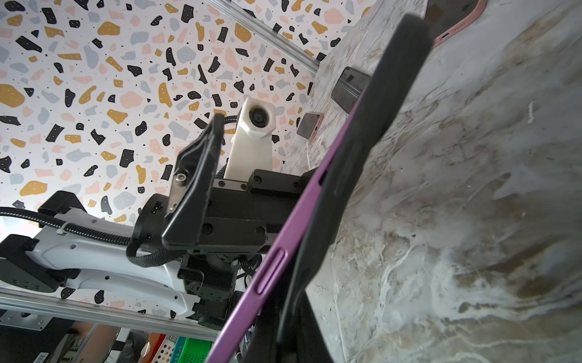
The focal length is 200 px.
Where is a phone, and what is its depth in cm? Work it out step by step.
Pixel: (310, 122)
Edge pixels: (303, 137), (314, 113)
Span in the image = √((314 − 303)² + (137 − 113)²) = 26 px
Actual span ≈ 7.3 cm
Depth = focal length × actual span ÷ span in the image = 200 × 7.3 ÷ 26 = 56.2 cm
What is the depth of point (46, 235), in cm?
24.0
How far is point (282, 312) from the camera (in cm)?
7.2
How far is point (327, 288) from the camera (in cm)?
29.3
